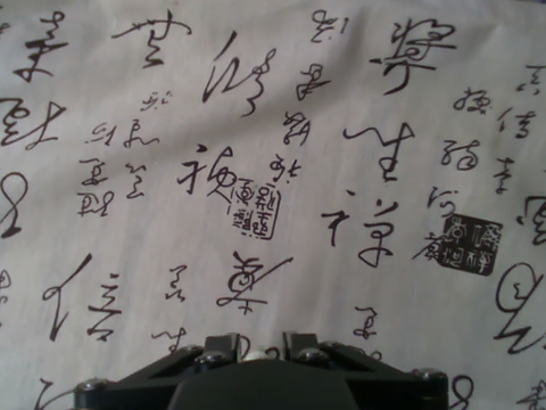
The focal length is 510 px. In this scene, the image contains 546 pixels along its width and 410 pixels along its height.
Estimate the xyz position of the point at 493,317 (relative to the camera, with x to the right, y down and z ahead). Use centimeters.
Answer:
(12.2, 6.2, 28.8)

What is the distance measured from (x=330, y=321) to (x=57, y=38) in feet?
0.719

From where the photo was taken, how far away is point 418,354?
28.9 centimetres

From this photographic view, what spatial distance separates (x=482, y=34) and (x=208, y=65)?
0.503 ft

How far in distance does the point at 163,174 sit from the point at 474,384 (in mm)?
209

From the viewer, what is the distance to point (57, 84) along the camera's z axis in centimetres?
28.6

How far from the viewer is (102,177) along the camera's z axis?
0.288 meters

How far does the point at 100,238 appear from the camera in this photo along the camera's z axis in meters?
0.289

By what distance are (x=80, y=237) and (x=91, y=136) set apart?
5.7 cm

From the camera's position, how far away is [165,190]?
0.950 ft

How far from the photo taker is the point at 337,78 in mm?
286

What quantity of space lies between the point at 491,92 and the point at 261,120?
13.1cm

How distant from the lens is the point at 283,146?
0.953 ft

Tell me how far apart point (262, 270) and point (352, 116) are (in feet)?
0.330

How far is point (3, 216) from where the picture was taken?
0.287 m

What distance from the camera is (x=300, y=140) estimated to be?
0.953 feet

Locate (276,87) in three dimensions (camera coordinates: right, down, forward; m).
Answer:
(0.002, -0.065, 0.284)

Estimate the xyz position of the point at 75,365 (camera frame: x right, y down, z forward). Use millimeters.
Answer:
(-110, 89, 288)
